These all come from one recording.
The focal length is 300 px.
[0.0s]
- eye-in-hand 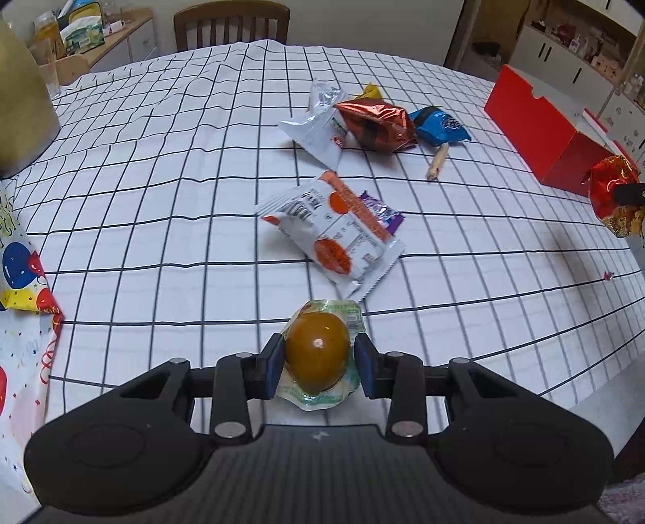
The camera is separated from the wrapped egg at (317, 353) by 12.7 cm.
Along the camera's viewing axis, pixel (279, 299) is 20.8 cm out.
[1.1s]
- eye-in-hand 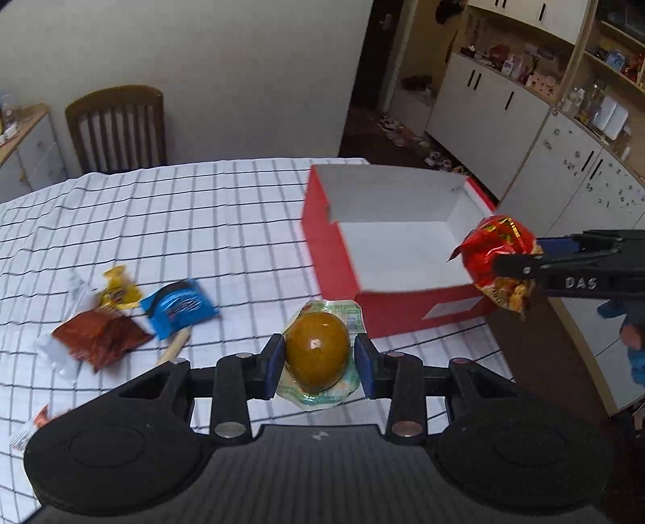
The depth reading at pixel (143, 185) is 46.1 cm.
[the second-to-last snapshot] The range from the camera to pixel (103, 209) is 23.2 cm.
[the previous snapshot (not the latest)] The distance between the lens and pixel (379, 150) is 29.7 cm.
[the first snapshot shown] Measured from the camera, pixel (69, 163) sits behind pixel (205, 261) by 4.7 cm.
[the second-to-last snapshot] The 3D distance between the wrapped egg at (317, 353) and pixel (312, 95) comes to 30.5 cm.
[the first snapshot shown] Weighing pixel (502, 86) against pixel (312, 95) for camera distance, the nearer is pixel (312, 95).
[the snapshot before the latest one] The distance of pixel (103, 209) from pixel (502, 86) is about 59.7 cm.
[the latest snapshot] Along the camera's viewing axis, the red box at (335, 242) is 30.7 cm out.
